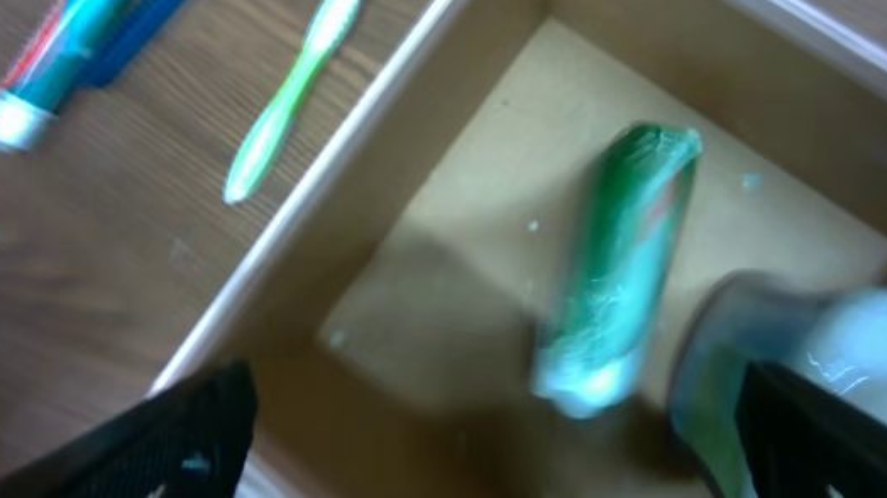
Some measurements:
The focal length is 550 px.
Is the green toothbrush located at (258,158) on the left or right of the gripper as seen in the photo? left
Along the gripper's pointing direction, how far is the fingertip plane from the green toothbrush located at (258,158) (cm)? Just the number. 16.7
